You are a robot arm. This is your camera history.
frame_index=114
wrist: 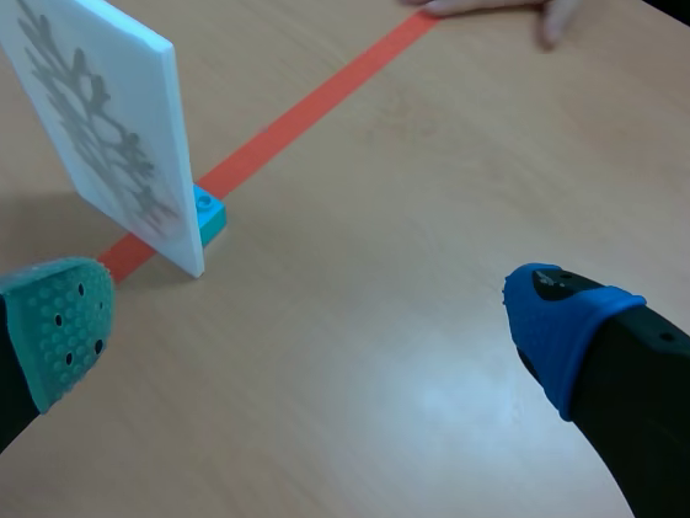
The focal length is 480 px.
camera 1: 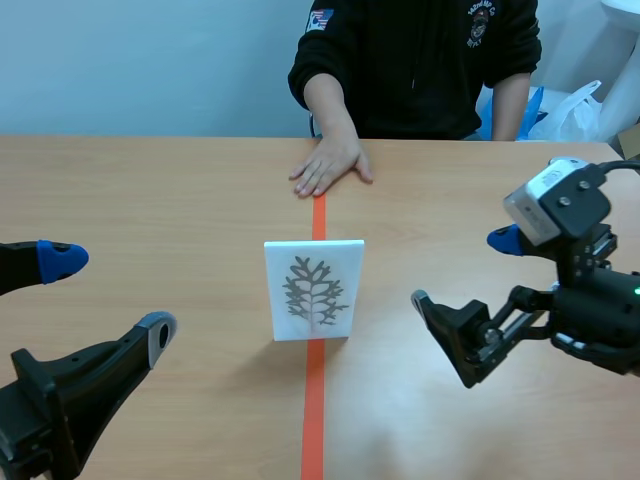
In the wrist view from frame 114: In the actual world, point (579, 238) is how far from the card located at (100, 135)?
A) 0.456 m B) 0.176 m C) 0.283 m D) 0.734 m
C
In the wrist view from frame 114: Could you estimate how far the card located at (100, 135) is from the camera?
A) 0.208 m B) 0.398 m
A
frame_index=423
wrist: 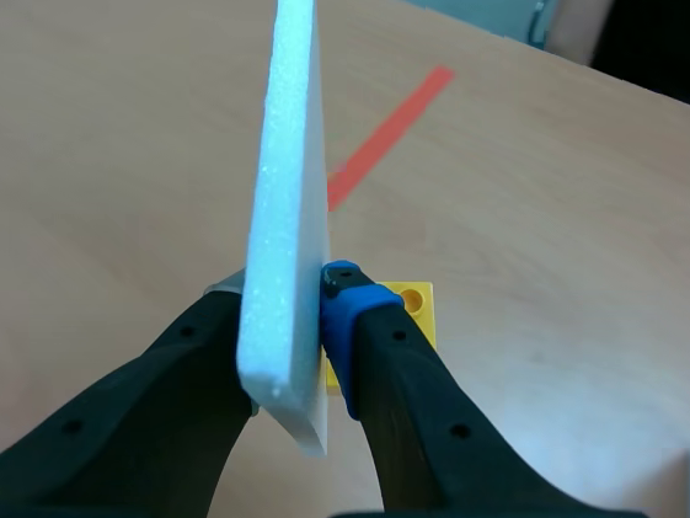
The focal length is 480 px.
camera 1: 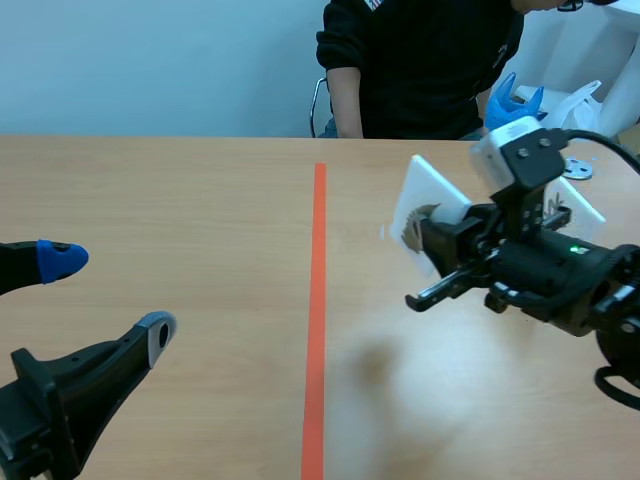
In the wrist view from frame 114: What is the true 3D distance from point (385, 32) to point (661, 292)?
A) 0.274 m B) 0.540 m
A
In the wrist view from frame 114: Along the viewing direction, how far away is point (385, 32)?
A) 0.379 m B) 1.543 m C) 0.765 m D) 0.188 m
A
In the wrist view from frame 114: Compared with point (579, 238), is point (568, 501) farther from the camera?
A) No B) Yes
A
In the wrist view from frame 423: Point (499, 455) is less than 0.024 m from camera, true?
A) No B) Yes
A
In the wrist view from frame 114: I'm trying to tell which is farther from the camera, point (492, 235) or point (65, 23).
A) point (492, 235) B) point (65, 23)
A
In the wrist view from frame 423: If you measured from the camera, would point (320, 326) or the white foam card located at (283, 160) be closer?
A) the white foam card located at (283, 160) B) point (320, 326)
A
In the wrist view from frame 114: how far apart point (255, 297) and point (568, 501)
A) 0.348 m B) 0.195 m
B
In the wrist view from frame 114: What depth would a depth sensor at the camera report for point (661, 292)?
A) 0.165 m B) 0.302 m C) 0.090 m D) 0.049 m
B
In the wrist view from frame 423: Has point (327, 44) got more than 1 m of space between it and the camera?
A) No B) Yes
A
